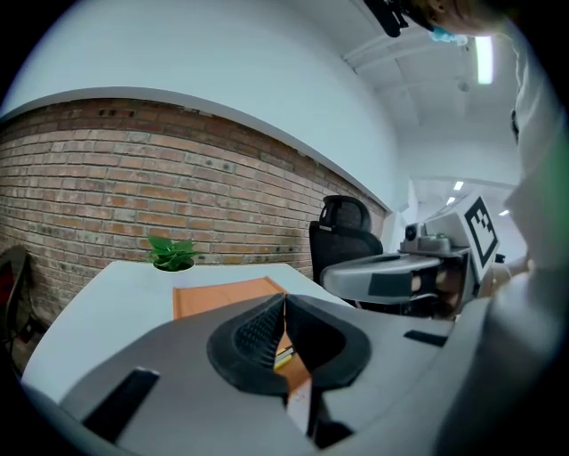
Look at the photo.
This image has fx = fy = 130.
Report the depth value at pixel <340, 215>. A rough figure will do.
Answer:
approx. 62 centimeters
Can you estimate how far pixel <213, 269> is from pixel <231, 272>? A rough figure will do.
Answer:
approx. 8 centimeters
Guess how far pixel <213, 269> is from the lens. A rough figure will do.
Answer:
approx. 51 centimeters
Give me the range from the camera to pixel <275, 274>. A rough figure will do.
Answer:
approx. 59 centimeters
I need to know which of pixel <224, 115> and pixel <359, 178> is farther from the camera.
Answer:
pixel <359, 178>
